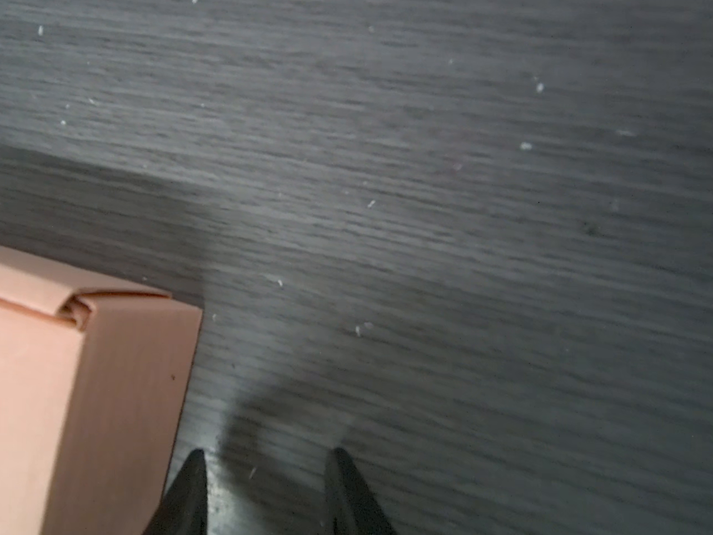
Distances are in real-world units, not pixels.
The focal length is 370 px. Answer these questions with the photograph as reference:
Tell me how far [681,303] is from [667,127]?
3.9 cm

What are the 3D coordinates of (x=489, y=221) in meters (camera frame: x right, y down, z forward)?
(0.032, -0.011, 0.104)

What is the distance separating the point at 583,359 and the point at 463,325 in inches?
1.05

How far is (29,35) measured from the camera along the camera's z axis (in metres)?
0.101

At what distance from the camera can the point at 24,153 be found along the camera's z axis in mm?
100

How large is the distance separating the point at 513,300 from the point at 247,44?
9.8 cm

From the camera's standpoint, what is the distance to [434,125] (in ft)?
0.344

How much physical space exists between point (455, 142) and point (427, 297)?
3.8 centimetres

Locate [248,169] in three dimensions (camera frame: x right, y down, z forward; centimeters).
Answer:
(-3.2, -2.7, 10.3)

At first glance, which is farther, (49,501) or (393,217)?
(393,217)

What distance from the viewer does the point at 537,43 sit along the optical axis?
0.349ft

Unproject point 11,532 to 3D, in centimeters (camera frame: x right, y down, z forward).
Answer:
(-6.5, 4.8, 5.9)

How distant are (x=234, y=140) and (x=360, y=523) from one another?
0.091 meters

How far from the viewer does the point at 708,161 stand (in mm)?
106

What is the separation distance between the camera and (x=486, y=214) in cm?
10.4

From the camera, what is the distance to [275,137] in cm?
10.3

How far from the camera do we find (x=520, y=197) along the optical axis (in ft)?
0.344

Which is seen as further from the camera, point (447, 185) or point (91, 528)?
point (447, 185)

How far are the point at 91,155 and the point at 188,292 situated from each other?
0.052m

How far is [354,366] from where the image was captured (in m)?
0.102
